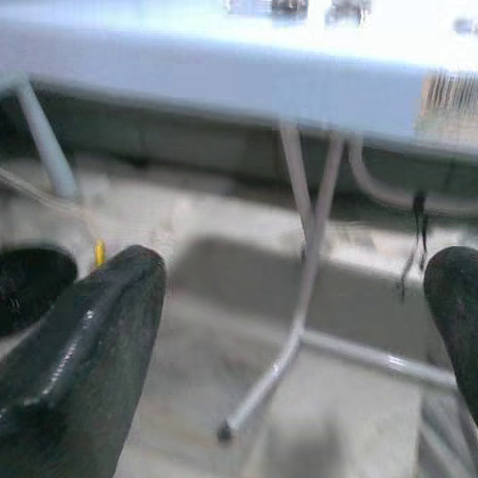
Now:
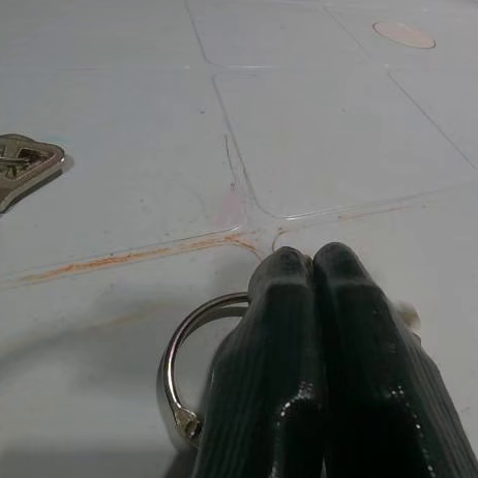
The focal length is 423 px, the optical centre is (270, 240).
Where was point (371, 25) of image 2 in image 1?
out of view
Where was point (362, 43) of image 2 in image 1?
out of view
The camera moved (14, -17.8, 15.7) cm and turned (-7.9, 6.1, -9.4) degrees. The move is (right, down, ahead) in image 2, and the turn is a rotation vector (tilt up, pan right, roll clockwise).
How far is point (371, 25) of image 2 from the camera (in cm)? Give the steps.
In image 1: out of view, so can't triangulate
Estimated depth: about 31.2 cm
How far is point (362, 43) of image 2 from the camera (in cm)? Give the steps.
In image 1: out of view, so can't triangulate
Estimated depth: about 27.7 cm
